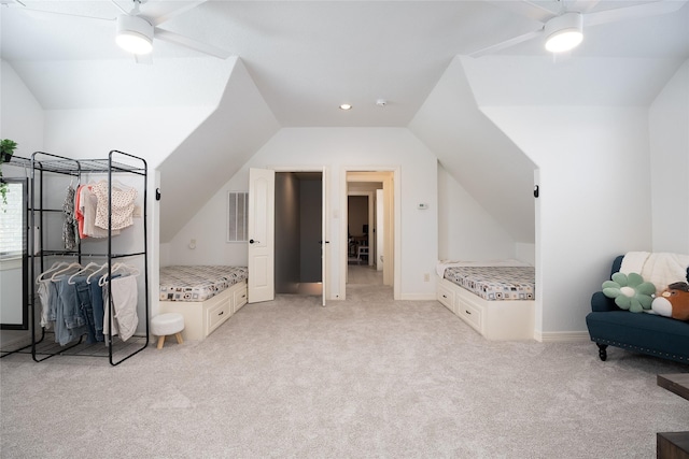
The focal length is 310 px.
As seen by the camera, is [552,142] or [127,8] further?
[552,142]

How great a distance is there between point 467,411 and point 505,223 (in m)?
3.49

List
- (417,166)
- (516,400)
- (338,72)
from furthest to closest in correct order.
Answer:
(417,166)
(338,72)
(516,400)

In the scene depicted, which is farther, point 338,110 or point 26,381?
point 338,110

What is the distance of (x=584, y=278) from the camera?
2990 mm

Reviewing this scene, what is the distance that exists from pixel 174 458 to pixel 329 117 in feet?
12.7

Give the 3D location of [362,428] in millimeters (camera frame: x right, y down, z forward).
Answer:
(100, 1116, 1719)

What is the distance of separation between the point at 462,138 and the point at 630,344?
2.50 m

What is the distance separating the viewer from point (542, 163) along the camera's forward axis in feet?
9.79

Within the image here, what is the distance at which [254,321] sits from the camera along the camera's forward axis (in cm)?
361

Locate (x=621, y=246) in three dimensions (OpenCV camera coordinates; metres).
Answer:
(2.72, 0.17, 3.00)

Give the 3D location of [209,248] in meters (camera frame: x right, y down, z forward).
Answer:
(-2.09, 0.30, 4.75)

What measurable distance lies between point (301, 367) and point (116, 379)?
1347 mm

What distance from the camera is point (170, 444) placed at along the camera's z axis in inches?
62.5

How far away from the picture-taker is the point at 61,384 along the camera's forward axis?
2191mm

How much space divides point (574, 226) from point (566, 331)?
3.39ft

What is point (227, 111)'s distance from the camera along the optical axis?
3.18 meters

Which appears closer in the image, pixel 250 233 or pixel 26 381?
pixel 26 381

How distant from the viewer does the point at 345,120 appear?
4.36 metres

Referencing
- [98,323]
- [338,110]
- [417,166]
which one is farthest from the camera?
[417,166]

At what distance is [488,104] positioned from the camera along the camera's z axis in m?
2.95

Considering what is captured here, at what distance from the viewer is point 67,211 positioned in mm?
2658

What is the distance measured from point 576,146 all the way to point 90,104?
15.6 ft
